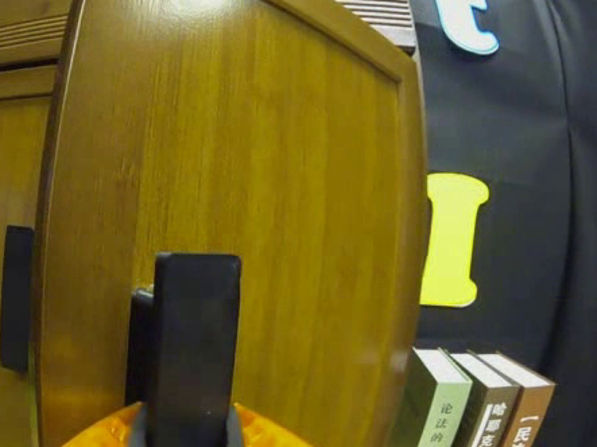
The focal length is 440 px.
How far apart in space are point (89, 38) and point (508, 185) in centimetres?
93.3

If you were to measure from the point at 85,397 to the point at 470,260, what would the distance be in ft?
2.884

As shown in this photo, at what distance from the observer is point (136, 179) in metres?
0.142

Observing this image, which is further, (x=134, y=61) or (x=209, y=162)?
(x=209, y=162)

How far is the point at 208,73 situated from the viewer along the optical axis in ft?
0.548

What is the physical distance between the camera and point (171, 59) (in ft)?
0.499

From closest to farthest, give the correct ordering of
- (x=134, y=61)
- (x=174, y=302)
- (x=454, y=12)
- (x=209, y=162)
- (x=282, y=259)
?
(x=174, y=302) → (x=134, y=61) → (x=209, y=162) → (x=282, y=259) → (x=454, y=12)

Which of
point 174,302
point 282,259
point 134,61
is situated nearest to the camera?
point 174,302

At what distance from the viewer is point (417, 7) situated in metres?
0.869

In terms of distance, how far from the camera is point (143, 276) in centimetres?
14.5

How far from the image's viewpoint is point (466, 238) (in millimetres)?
880

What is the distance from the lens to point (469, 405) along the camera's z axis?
409mm

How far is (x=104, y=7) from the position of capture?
123mm

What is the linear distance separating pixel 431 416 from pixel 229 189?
0.396m

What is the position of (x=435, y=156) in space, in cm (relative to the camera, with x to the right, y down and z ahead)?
(29.9, -15.4, 87.6)

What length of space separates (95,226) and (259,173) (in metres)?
0.086

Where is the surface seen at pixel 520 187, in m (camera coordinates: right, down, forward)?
(0.511, -0.083, 0.878)

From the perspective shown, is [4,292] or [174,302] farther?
[4,292]

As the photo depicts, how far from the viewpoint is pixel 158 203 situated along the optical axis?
15.0 centimetres

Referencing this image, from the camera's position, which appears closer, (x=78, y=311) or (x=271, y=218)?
(x=78, y=311)

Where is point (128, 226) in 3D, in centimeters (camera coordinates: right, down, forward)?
(-5.8, 0.2, 14.0)

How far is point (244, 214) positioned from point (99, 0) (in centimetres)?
11.6

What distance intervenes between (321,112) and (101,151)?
0.441ft
